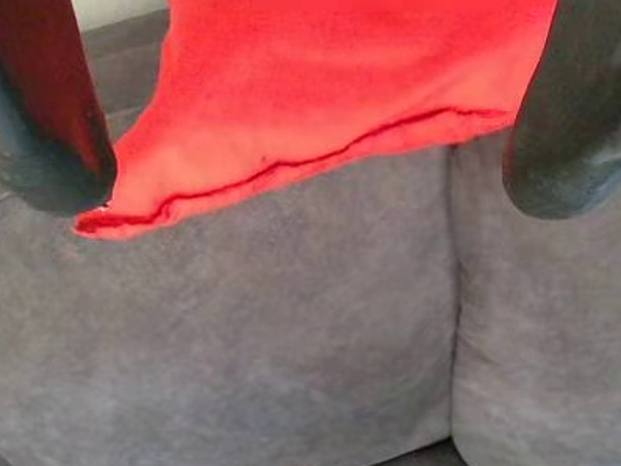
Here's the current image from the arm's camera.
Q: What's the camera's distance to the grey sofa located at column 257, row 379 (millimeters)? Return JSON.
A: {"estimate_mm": 559}
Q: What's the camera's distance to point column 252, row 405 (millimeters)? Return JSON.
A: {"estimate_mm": 588}
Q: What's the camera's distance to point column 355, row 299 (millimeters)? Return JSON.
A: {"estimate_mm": 515}
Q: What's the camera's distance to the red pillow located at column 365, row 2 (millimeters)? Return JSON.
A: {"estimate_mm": 292}
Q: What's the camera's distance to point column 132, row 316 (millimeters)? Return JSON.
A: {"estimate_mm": 492}
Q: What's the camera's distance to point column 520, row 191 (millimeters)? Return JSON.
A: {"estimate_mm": 98}
